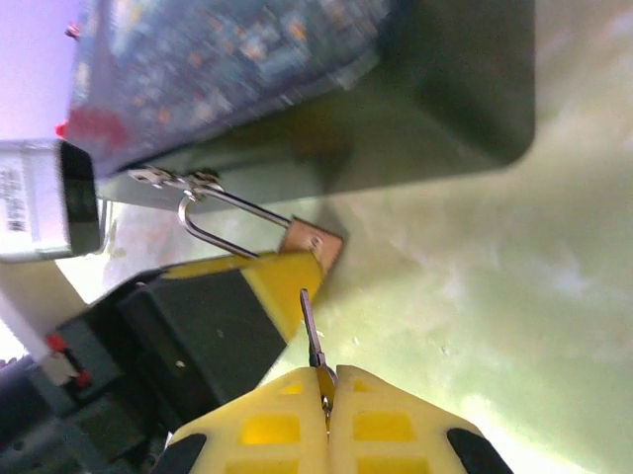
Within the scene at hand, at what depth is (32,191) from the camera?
0.422 ft

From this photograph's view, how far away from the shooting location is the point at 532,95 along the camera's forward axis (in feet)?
0.417

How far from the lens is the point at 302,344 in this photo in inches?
7.62

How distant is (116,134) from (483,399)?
180 mm

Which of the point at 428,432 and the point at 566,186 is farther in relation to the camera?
the point at 566,186

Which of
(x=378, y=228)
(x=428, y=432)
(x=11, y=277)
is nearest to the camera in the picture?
(x=428, y=432)

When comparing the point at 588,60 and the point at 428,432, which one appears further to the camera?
the point at 588,60

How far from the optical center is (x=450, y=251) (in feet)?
0.475

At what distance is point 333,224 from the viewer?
0.616 ft

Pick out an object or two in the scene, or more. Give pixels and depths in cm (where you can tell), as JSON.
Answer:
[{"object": "dark grey key", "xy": [311, 331]}, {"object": "tabletop", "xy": [514, 296], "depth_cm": 12.7}]

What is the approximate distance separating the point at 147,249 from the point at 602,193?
32.9cm

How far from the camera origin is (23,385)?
0.130m

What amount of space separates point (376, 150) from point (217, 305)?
0.078 metres

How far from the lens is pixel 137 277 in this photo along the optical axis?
0.162m

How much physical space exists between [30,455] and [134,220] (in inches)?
10.68

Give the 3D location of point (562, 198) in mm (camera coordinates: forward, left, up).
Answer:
(120, -77, 12)

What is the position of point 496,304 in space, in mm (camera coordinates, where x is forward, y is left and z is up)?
(131, -60, -23)

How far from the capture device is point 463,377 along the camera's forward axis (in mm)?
136
